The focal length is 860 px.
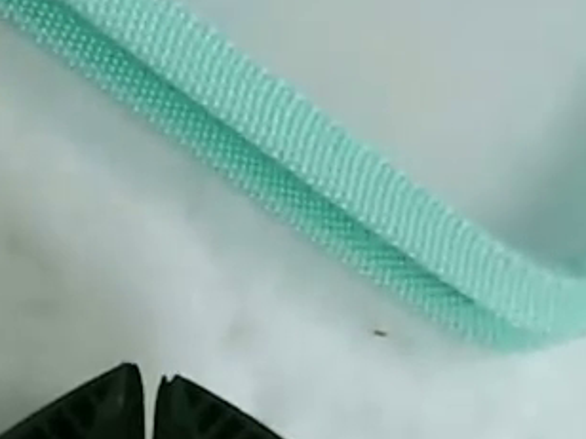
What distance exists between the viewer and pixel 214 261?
176 millimetres

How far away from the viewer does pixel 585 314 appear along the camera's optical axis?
0.181 m

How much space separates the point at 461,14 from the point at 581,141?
3.8cm

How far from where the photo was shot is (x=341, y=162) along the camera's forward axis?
0.539 ft

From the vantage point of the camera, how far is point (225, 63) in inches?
6.30

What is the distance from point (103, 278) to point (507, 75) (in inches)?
3.72

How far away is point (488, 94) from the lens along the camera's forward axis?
193 mm

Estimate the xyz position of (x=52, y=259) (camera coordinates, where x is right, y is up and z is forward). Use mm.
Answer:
(-48, -8, 167)

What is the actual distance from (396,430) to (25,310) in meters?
0.081

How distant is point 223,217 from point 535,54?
75 millimetres

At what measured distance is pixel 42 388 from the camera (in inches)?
6.48

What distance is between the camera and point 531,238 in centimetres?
19.2

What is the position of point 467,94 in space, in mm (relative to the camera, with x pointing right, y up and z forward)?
(36, 26, 192)

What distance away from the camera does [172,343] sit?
172 mm

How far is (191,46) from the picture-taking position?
0.158 metres

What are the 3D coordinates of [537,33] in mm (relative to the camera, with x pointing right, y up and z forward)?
(51, 39, 196)

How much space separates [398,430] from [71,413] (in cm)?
8.4

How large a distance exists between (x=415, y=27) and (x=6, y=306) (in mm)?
102
